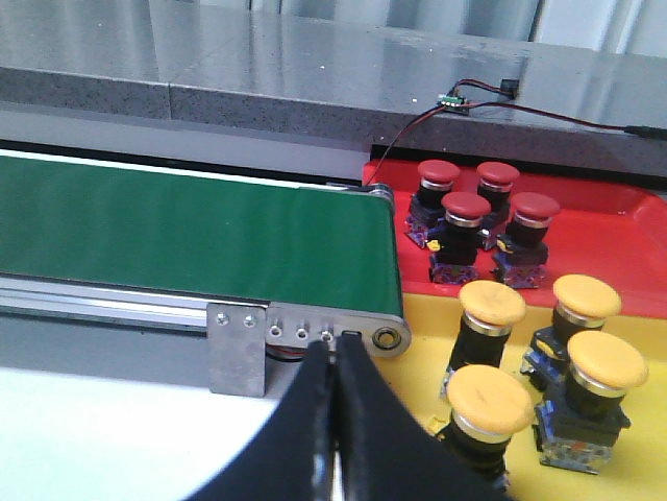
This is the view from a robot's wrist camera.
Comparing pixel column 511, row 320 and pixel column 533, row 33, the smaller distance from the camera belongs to pixel column 511, row 320.
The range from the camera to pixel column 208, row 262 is 31.4 centimetres.
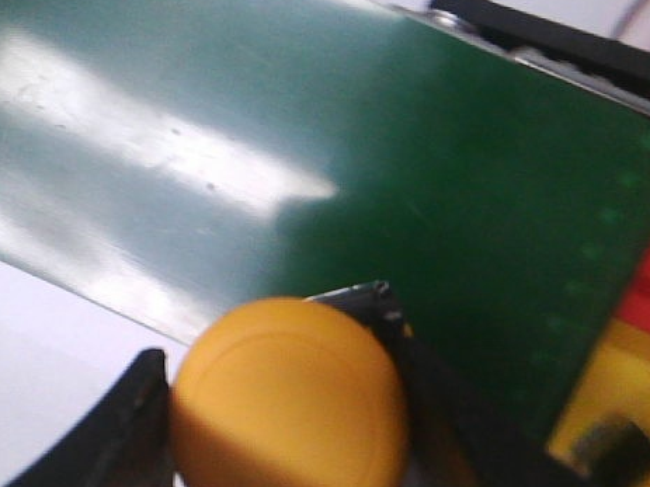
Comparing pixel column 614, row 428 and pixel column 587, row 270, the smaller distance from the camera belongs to pixel column 587, row 270.
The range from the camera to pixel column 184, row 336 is 26.5 centimetres.
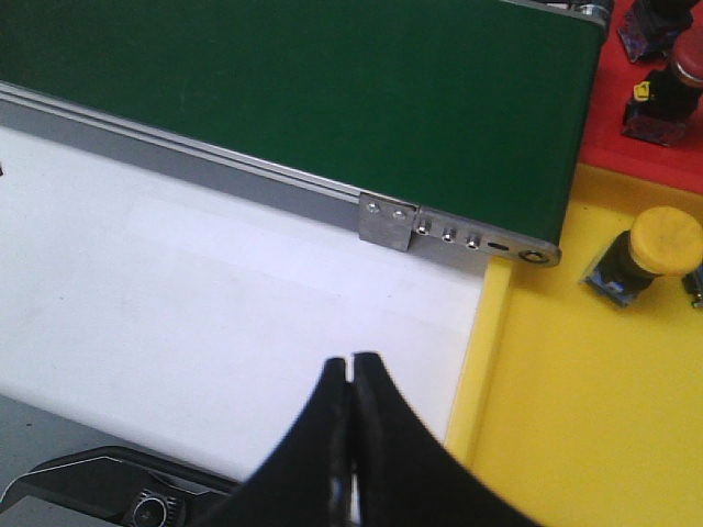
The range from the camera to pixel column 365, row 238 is 36.3 centimetres.
